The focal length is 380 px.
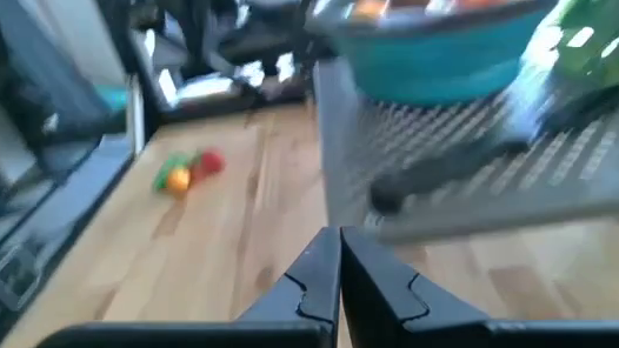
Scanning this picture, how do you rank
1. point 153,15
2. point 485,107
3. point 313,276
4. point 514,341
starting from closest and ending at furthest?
point 514,341
point 313,276
point 485,107
point 153,15

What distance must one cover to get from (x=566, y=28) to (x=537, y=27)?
0.330 ft

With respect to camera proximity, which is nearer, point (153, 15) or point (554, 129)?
point (554, 129)

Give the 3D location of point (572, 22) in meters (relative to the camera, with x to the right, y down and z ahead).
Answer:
(0.221, -0.127, 0.319)

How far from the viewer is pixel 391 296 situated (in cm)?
6.6

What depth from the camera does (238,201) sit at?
0.482m

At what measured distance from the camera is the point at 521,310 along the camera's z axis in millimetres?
287

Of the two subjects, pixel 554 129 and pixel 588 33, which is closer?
pixel 554 129

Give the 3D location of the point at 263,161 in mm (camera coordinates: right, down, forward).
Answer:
(-68, -18, 557)

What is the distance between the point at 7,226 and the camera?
217.3 centimetres

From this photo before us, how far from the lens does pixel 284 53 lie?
1.005 meters

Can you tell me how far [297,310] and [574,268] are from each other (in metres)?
0.337

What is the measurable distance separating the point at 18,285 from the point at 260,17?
921 millimetres

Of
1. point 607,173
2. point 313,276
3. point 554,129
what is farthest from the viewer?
point 554,129

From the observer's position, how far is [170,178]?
52.3cm

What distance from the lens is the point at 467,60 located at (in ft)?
0.835

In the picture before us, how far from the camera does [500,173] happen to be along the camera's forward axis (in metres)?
0.213

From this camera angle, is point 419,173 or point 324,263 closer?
point 324,263

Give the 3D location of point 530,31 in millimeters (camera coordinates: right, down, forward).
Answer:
(147, -95, 253)

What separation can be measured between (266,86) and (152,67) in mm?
221

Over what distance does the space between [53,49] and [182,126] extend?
9.069 ft

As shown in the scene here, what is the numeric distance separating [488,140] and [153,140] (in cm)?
61.7

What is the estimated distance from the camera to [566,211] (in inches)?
7.17
